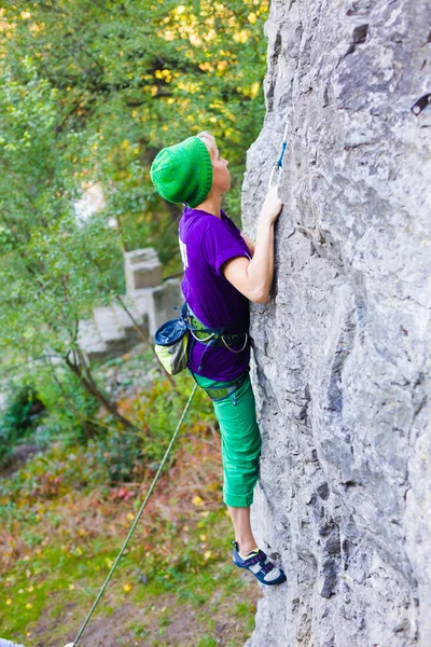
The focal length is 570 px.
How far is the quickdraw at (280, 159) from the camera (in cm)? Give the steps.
Edge pixels: (287, 119), (271, 187)
Actual size ≈ 32.3 cm
Size in pixels = √((287 - 271)² + (187 - 119)²) = 70 px
Depth = focal length × actual size / size in pixels = 570 × 32.3 / 70 = 263.0 cm
